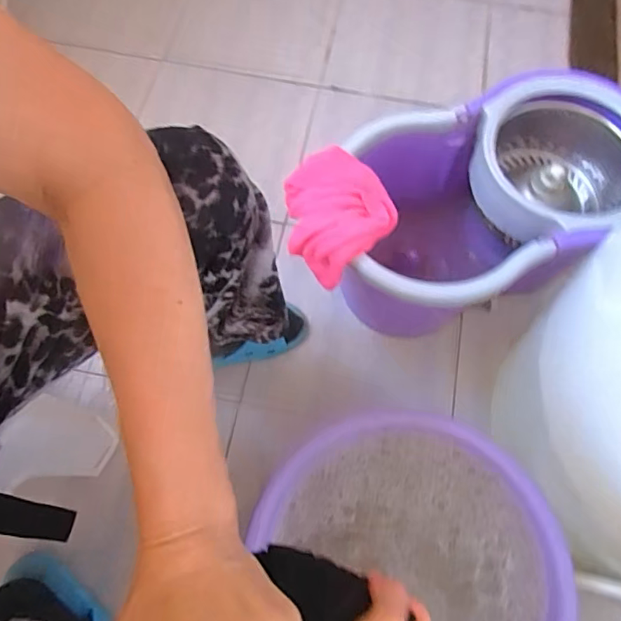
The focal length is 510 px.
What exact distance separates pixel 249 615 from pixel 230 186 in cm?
23.5

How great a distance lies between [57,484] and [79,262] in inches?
20.26

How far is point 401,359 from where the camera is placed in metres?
0.76

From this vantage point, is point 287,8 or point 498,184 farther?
point 287,8

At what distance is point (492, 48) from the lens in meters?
1.05

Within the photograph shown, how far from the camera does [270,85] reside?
0.99m

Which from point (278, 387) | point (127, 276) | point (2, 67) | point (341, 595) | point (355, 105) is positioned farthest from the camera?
point (355, 105)

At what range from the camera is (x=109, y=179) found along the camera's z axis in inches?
9.23

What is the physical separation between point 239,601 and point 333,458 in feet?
1.28

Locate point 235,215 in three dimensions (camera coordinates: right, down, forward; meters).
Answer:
(-0.047, -0.060, 0.326)

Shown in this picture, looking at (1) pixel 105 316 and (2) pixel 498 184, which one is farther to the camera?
(2) pixel 498 184

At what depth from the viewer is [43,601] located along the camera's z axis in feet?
1.88

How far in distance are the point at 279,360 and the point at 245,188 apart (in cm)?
45.5

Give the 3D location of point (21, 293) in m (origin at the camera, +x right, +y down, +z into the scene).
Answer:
(-0.186, -0.011, 0.335)

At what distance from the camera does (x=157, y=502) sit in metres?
0.25

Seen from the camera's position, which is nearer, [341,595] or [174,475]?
[174,475]

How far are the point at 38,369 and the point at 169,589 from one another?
23.0 centimetres

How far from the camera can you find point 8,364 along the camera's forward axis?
0.37 meters

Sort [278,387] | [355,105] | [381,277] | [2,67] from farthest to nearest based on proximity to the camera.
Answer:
[355,105] → [278,387] → [381,277] → [2,67]

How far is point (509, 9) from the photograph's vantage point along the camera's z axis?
1.06m

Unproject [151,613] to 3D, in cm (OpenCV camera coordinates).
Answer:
(-7.1, 13.5, 22.7)

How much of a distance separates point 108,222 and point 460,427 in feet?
1.60

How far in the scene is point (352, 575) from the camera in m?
0.33
